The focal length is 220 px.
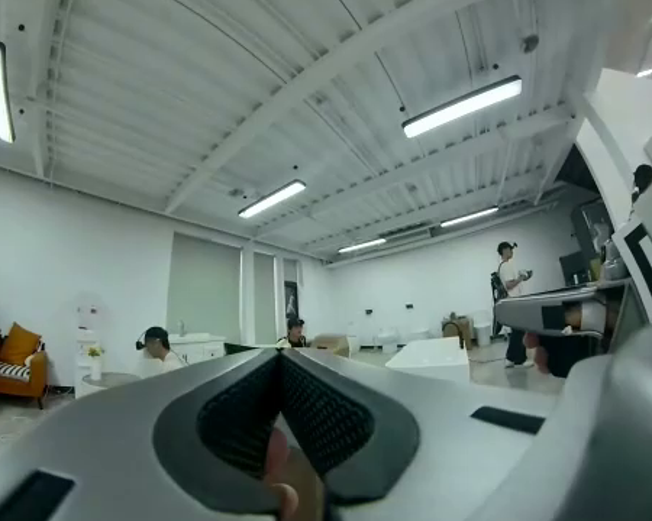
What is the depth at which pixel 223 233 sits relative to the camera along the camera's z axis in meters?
3.937

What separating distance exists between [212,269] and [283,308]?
193.7cm

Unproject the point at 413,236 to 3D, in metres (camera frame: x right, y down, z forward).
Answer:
(2.055, -0.534, 5.083)

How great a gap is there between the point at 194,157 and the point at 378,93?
204.0 centimetres

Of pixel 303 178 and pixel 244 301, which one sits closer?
pixel 303 178

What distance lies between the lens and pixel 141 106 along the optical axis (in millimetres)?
1205

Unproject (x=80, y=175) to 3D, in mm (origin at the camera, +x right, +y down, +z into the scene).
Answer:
(-3151, -1079, 1622)

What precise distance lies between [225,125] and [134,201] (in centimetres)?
194.6

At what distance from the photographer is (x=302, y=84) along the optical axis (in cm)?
136.7

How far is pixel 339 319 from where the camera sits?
598.8 cm

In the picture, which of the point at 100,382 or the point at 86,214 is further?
the point at 86,214

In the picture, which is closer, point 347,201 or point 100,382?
point 100,382

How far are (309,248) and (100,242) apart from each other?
4.426 metres

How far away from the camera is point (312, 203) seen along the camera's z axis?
11.777 feet

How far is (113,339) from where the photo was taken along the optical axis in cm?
197.2

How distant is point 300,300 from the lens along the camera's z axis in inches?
223.91

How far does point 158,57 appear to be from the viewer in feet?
2.905

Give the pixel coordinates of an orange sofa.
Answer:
(18, 377)
